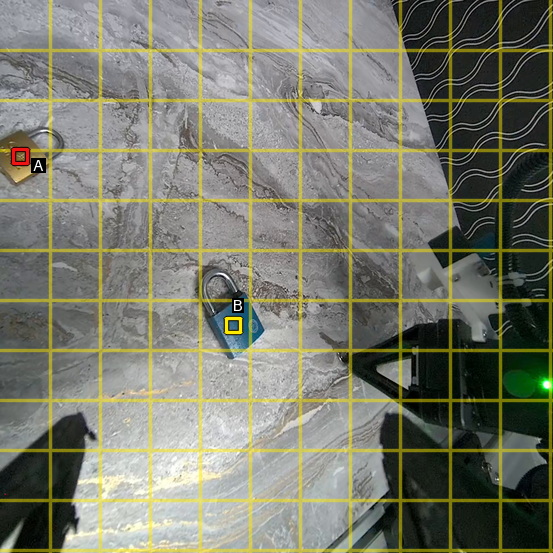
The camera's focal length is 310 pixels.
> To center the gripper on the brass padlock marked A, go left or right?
Left
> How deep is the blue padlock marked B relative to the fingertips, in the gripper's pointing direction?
~129 millimetres
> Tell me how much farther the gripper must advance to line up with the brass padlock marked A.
~135 millimetres
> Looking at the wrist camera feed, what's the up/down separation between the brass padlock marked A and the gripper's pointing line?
Up by 56 millimetres
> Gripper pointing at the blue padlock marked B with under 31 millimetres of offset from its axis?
No
